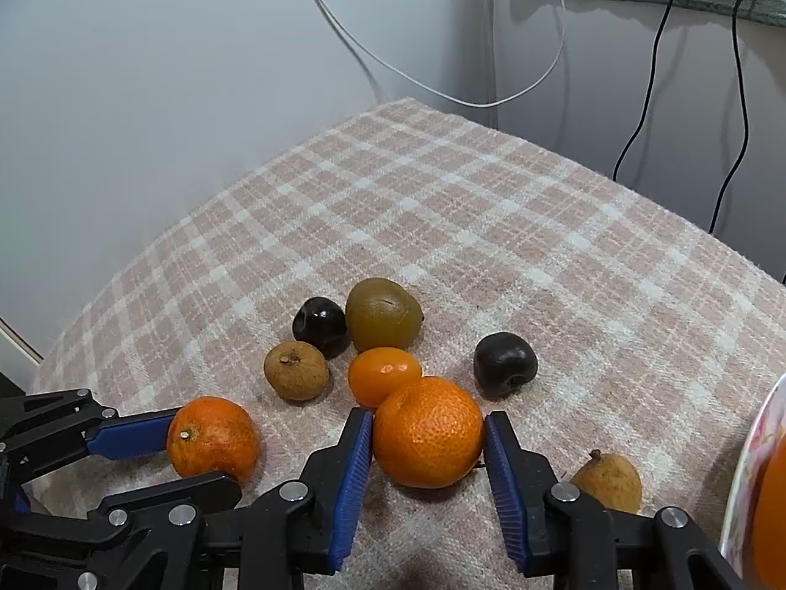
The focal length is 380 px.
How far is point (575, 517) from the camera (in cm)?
6.8
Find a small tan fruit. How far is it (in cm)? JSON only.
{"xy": [608, 480], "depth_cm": 10.0}
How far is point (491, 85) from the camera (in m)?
0.43
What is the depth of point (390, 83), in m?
0.35
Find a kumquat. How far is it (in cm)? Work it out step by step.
Position in the image: (384, 375)
Edges: (351, 392), (409, 353)
Size in the image = sqrt((409 - 351)^2 + (392 - 353)^2) = 70 px
True size ≈ 2.8 cm
Depth = focal length * true size / size in the image = 380 * 2.8 / 70 = 15.2 cm
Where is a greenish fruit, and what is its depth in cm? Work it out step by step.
Position in the image: (384, 314)
Edges: (344, 316), (422, 312)
Size in the image = sqrt((422 - 344)^2 + (316 - 312)^2) = 78 px
True size ≈ 3.3 cm
Depth = focal length * true size / size in the image = 380 * 3.3 / 78 = 16.1 cm
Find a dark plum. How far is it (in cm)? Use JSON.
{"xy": [320, 326], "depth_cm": 16.0}
